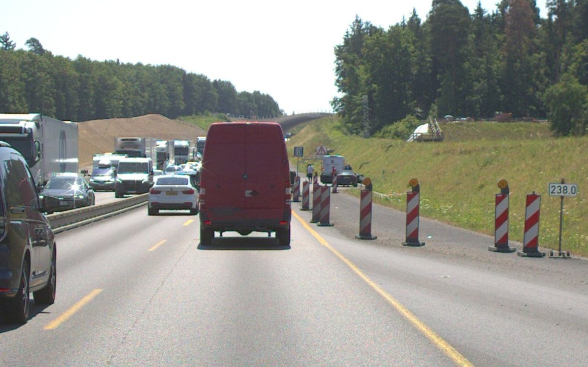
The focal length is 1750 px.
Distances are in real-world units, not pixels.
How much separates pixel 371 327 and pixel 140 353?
10.7 ft

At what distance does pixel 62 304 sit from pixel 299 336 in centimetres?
426

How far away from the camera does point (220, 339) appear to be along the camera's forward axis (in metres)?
16.1

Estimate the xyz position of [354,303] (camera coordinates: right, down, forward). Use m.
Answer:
(0.71, 1.39, 20.43)

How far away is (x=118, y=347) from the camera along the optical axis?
15329 mm

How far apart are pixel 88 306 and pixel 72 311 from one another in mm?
695

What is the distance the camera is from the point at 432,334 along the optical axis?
16.8 m

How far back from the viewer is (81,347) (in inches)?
597

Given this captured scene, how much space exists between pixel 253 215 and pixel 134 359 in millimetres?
21582

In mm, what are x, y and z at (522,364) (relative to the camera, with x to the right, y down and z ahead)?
(1859, 1461, 14206)

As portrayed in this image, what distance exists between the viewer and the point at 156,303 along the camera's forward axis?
20.1 meters

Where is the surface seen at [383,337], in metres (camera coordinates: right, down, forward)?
(0.85, 1.45, 16.52)

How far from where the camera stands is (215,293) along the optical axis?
2207 cm

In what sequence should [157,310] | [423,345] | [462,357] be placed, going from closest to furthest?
1. [462,357]
2. [423,345]
3. [157,310]

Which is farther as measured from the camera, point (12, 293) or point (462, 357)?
point (12, 293)

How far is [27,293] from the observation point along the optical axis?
16.3m

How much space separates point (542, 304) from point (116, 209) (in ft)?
129

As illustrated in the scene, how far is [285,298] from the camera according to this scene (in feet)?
69.1

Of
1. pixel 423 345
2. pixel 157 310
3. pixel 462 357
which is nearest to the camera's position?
pixel 462 357

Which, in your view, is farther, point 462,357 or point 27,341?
point 27,341

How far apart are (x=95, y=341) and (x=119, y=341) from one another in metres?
0.22

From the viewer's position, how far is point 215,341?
52.0 feet
